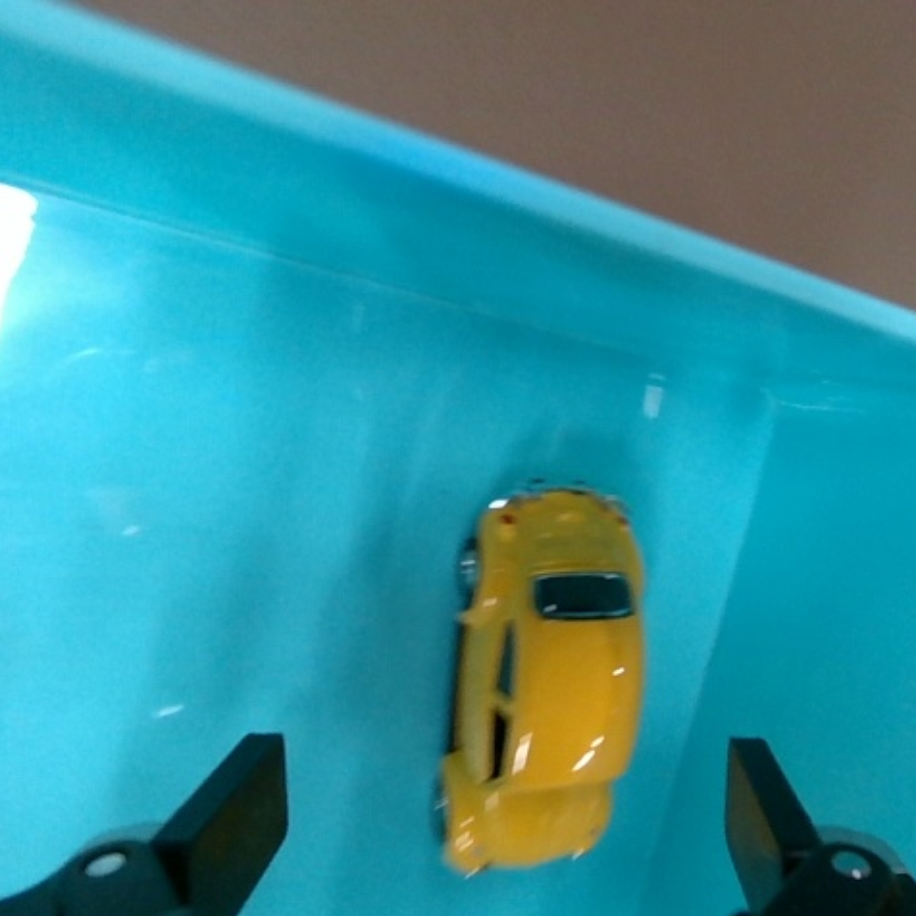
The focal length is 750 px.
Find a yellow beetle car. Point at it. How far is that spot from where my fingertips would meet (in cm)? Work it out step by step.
Where the fingertips would meet: pixel (509, 752), depth ≈ 16.4 cm
Yellow beetle car: pixel (541, 703), depth ≈ 17.4 cm
Ahead = object depth - fingertip depth = 17.4 - 16.4 = 1.0 cm
Right of the fingertips ≈ 0.7 cm
Down from the fingertips ≈ -0.8 cm
Straight-line distance = √(ahead² + right² + down²) = √(1.0² + 0.7² + (-0.8)²) = 1.5 cm
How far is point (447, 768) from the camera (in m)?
0.207
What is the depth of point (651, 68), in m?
0.200
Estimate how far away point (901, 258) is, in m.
0.244
